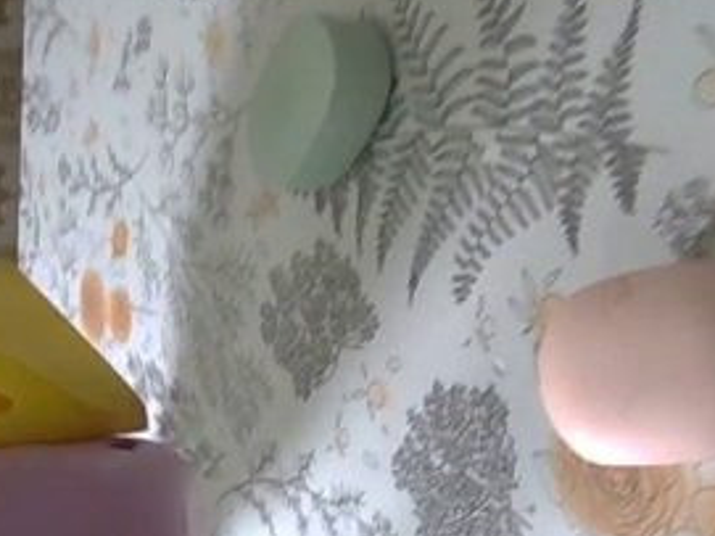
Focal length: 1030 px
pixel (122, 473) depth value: 10 centimetres
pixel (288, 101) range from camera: 34 centimetres
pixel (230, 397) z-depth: 43 centimetres
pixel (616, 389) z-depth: 23 centimetres
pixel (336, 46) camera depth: 32 centimetres
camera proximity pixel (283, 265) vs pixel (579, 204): pixel (579, 204)
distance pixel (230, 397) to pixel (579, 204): 20 centimetres
